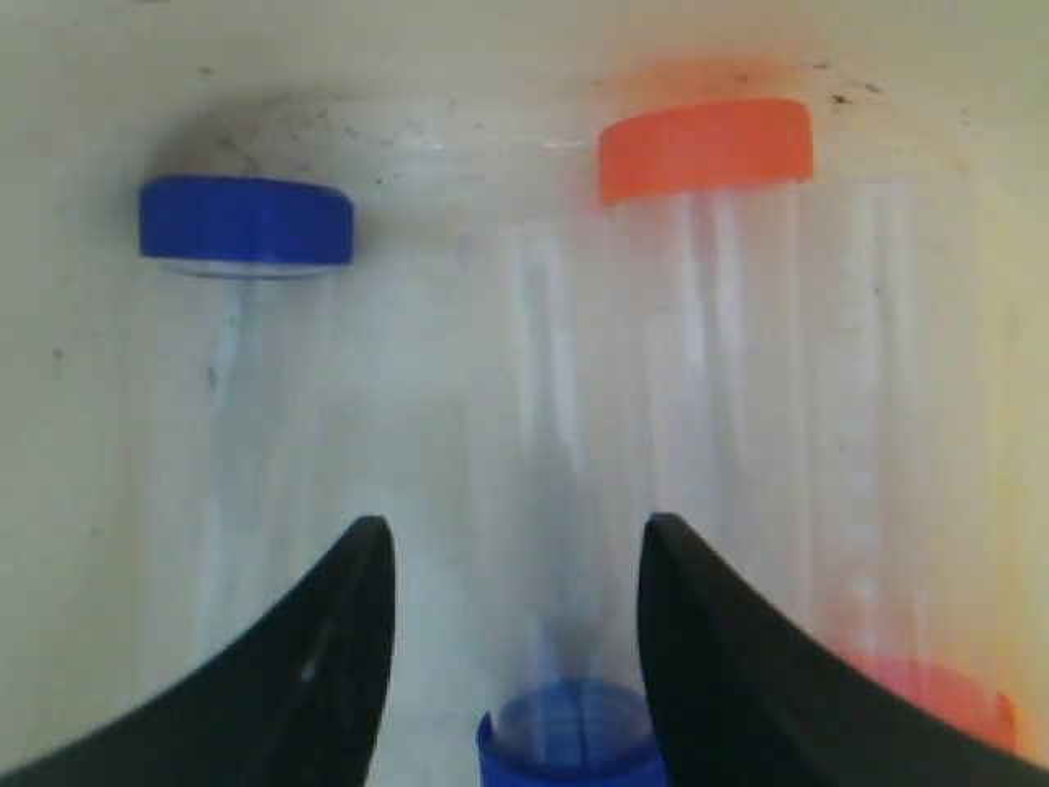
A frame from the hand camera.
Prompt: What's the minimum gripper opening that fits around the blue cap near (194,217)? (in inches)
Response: Approximately 0.5 inches

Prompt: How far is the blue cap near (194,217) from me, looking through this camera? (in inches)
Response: Approximately 4.8 inches

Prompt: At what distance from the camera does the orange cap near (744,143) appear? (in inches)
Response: Approximately 5.1 inches

